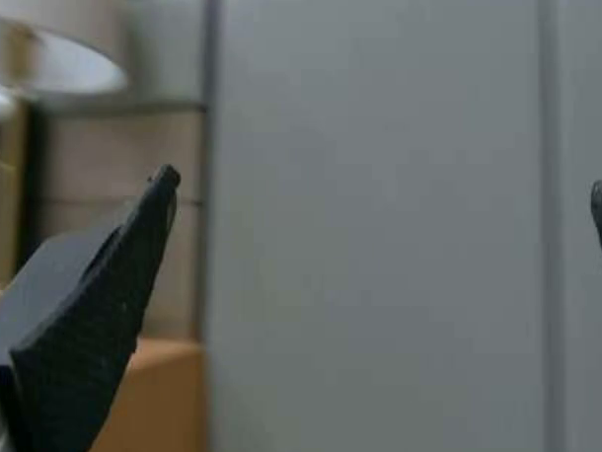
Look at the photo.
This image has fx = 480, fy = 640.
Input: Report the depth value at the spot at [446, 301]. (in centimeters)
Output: 72.0 centimeters
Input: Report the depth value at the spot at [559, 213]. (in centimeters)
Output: 67.1 centimeters
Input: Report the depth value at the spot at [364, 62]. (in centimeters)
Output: 78.1 centimeters
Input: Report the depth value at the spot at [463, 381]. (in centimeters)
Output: 70.6 centimeters
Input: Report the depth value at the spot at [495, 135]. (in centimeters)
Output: 70.7 centimeters
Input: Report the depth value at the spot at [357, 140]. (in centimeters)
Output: 77.9 centimeters
